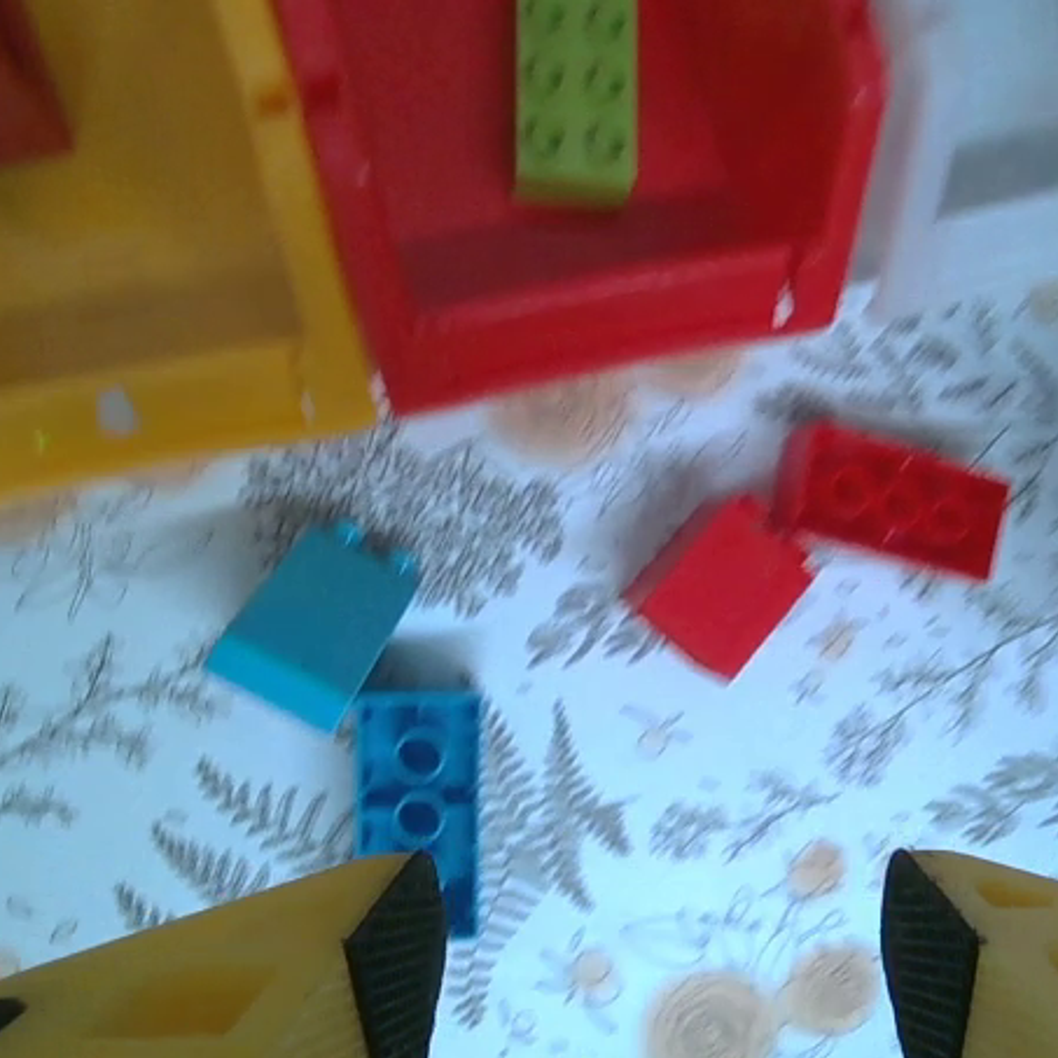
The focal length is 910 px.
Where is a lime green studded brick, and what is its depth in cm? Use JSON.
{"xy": [578, 45], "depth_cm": 23.7}
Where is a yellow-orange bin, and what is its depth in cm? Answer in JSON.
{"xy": [120, 304], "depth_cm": 23.3}
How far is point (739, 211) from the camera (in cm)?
26.1
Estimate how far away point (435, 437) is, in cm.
25.2
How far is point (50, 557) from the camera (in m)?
0.23
